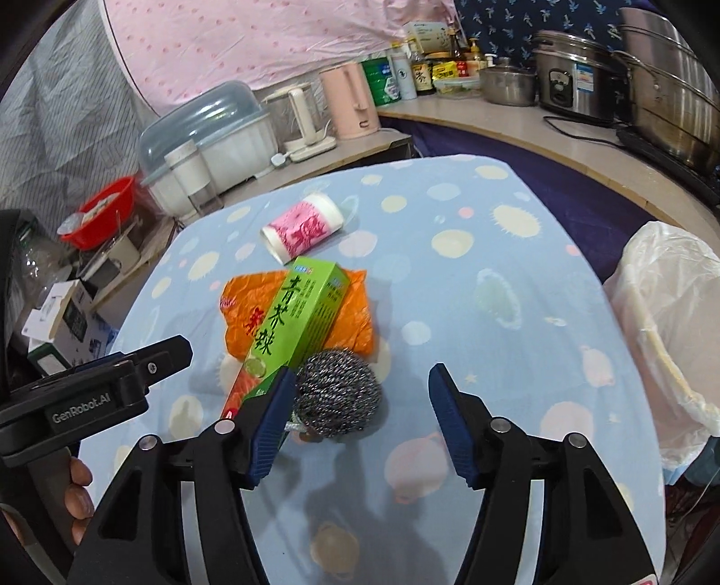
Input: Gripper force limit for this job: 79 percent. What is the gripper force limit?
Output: The gripper force limit is 79 percent.
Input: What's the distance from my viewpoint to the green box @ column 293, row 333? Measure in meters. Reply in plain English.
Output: The camera sees the green box @ column 293, row 333 at a depth of 0.188 m.
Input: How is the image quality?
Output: Brightly lit and mostly clear
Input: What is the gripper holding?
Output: The gripper's jaws are open and it is not holding anything.
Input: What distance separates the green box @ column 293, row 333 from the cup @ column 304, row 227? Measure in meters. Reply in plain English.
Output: A straight line from the green box @ column 293, row 333 to the cup @ column 304, row 227 would be 0.148 m long.
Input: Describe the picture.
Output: An open gripper faces a table with a blue spotted cloth holding a few items, with kitchen appliances and pots on counters behind.
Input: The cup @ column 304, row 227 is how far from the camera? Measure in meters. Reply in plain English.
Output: The cup @ column 304, row 227 appears at a camera distance of 0.293 m.
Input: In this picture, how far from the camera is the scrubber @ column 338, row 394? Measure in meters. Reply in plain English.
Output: The depth of the scrubber @ column 338, row 394 is 0.156 m.
